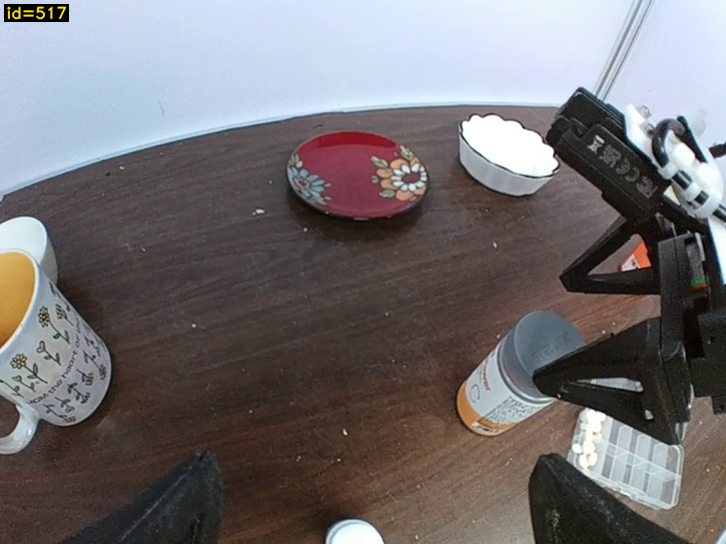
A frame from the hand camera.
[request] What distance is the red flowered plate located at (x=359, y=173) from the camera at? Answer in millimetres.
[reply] 423 millimeters
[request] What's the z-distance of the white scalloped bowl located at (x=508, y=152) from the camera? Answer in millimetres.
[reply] 492 millimeters
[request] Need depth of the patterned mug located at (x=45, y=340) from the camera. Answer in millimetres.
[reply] 171 millimeters
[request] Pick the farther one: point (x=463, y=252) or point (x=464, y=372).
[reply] Point (x=463, y=252)
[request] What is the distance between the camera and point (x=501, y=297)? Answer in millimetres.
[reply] 358 millimeters
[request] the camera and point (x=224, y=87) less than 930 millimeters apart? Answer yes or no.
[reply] Yes
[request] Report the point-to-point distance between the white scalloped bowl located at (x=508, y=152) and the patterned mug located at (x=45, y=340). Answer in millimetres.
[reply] 549 millimeters
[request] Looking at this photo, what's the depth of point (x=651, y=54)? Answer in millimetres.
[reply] 565 millimeters
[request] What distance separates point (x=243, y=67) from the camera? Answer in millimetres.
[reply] 429 millimeters
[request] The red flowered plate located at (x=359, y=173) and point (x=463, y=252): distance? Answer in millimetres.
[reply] 148 millimeters
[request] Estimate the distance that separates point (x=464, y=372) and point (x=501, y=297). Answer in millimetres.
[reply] 93 millimeters
